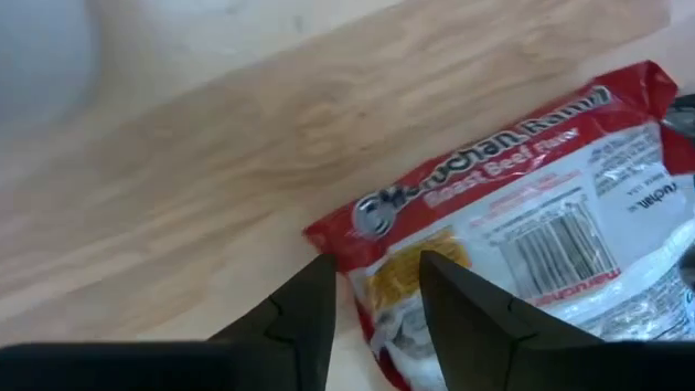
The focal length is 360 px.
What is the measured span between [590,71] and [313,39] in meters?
0.112

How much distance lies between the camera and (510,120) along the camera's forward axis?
0.139m

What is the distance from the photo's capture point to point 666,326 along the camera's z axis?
11.8 cm

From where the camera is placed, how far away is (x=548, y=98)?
141mm

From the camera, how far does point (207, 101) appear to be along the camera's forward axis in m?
0.113

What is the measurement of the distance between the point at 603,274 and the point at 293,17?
0.412 feet

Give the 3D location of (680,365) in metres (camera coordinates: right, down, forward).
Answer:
(0.033, 0.017, 0.035)

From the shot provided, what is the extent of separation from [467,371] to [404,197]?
58mm

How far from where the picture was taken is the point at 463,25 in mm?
125

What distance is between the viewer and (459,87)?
0.131 m

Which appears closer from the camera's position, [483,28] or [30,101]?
[30,101]

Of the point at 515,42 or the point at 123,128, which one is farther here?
the point at 515,42

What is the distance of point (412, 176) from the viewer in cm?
12.4

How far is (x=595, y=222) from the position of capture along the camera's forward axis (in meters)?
0.111

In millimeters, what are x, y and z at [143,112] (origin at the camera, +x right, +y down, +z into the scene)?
(-62, -25, 109)

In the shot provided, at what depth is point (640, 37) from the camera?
143 millimetres

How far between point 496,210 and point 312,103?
0.069 meters

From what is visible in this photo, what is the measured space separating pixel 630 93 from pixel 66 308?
8.14 inches

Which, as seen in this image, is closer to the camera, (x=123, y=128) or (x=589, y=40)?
(x=123, y=128)

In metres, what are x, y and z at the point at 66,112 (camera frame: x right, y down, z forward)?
(-0.082, -0.024, 0.104)

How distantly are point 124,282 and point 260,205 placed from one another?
2.09 inches
